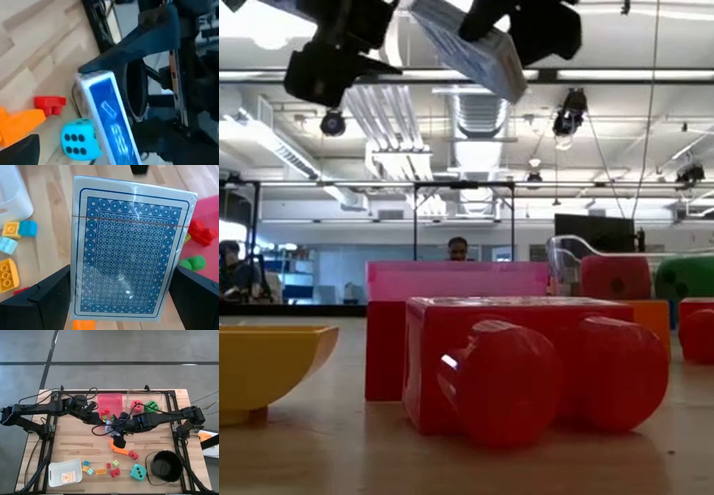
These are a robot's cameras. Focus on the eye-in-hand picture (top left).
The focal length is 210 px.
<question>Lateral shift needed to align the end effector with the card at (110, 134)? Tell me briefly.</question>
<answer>From here, 0.3 cm right.</answer>
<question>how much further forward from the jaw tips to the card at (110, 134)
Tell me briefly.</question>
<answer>1.5 cm or so.</answer>
